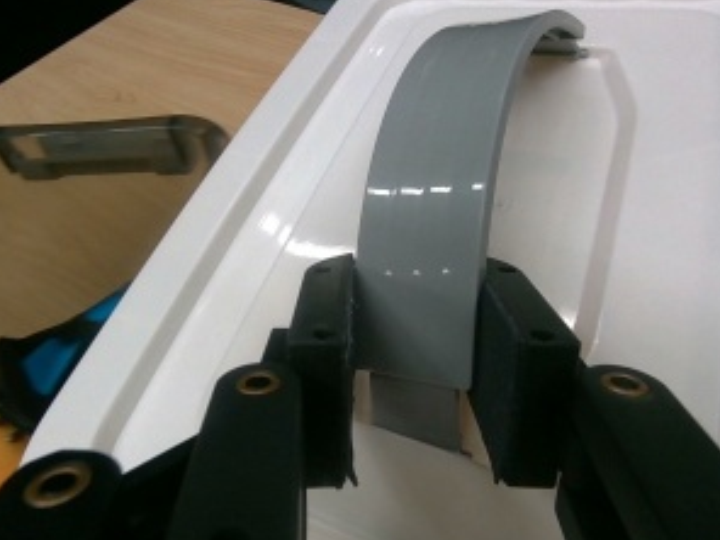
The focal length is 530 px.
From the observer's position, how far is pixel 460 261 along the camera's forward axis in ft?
0.314

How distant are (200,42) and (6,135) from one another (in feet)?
1.040

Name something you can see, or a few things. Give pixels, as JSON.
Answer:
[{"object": "white lid", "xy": [682, 229]}]

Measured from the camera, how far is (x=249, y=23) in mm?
548

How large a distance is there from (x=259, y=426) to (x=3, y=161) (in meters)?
0.281

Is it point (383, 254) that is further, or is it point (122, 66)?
point (122, 66)

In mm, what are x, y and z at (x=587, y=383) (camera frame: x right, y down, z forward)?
(31, 16, 72)

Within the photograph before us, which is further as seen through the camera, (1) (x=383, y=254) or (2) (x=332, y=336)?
(1) (x=383, y=254)

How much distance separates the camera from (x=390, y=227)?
107mm

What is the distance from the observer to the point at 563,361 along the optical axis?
0.074 m

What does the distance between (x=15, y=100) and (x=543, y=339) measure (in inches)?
23.31

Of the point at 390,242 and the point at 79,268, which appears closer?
the point at 390,242

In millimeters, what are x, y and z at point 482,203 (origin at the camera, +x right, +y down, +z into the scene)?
(22, -12, 97)

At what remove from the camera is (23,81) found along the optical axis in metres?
0.533

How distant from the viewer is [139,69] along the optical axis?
1.701 feet

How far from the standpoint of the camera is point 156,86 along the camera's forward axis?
1.631 ft

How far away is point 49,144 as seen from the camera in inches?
10.33

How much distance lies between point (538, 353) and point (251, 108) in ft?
1.409
